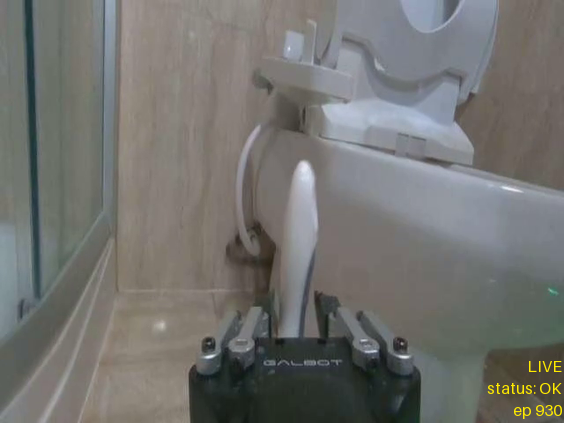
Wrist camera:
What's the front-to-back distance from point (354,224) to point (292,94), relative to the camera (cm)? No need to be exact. 12 cm
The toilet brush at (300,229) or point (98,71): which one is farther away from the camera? point (98,71)
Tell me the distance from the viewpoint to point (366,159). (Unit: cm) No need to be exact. 42 cm
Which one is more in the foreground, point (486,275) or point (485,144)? point (486,275)
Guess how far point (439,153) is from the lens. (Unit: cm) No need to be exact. 63 cm
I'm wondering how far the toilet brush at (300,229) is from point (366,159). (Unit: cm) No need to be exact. 27 cm
